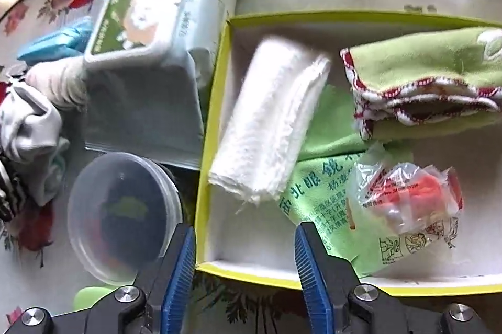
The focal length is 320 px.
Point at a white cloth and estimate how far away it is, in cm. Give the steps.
Location: (285, 80)
Edge pixels: (234, 108), (305, 134)
Size in the image = √((305 − 234)² + (134 − 108)²) = 76 px
Real size ≈ 4.2 cm
Distance = focal length × real size ÷ size in the image = 320 × 4.2 ÷ 76 = 17.7 cm
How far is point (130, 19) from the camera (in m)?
0.17
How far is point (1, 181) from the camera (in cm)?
19.7
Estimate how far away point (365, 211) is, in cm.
14.7
